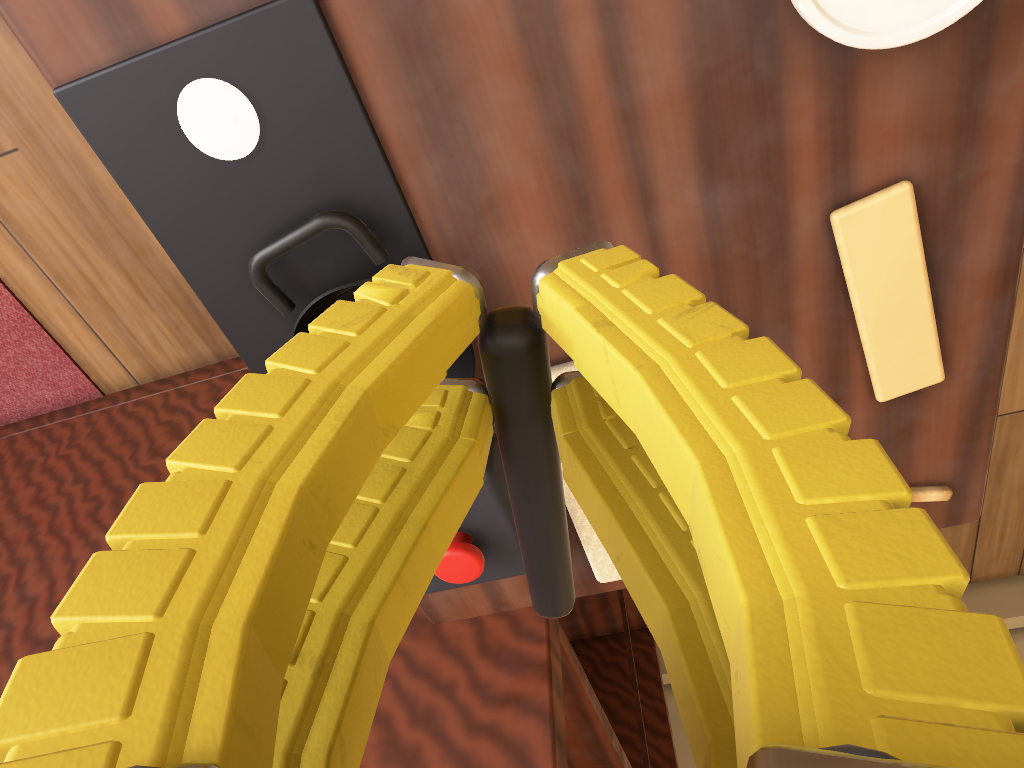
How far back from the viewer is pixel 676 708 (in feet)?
6.600

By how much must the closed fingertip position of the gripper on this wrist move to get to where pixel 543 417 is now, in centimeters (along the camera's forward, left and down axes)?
(0.7, -0.6, 1.5)

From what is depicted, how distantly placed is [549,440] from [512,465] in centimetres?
1.2

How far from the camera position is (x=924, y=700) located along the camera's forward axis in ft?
0.189

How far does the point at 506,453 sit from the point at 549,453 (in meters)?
0.011

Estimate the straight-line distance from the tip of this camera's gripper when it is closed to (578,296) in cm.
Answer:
3.0

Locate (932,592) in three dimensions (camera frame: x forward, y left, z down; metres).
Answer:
(0.066, -0.042, 0.021)

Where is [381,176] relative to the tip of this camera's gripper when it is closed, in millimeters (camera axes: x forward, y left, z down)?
(224, 73, -108)

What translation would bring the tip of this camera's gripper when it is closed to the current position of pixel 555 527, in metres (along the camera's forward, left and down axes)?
(0.039, -0.011, 0.047)

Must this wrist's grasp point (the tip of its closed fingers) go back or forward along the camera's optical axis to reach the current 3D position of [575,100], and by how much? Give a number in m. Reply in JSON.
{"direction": "forward", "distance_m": 0.204}

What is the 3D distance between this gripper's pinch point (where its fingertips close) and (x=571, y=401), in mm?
16

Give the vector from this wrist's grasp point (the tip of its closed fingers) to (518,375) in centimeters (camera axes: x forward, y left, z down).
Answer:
(-0.4, -0.1, 0.5)

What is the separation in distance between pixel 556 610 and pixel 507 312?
0.394 feet

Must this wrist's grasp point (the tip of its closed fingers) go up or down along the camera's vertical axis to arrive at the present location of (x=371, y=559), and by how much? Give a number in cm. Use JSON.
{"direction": "down", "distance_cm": 3.7}

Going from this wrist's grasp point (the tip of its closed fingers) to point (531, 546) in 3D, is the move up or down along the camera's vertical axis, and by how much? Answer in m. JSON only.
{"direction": "down", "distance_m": 0.054}

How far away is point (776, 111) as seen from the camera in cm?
35.4

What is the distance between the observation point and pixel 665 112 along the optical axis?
1.163 ft

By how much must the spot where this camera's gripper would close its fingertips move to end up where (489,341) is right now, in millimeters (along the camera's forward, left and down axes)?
(-8, 5, -2)

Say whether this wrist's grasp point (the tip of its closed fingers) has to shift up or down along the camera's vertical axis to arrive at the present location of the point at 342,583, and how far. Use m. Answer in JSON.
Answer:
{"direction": "down", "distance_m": 0.040}

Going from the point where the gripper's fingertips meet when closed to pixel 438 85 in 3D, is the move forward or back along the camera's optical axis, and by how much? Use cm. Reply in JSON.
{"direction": "forward", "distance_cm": 19.9}
